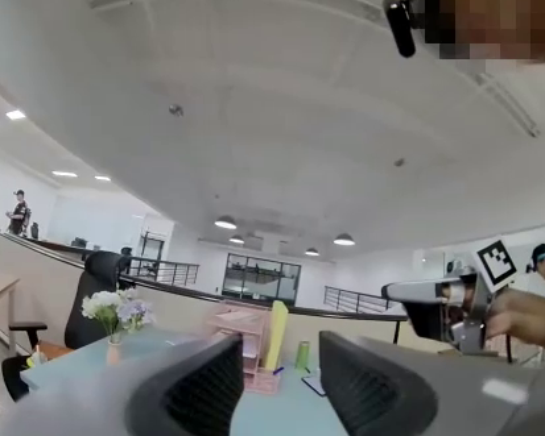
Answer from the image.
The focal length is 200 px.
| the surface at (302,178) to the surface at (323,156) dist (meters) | 0.9 |
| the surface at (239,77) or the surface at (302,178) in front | surface at (239,77) |
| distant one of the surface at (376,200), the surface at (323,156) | surface at (376,200) |
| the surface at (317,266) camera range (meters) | 7.0 |
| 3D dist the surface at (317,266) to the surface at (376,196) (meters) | 3.5 |
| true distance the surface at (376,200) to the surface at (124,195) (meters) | 7.0 |
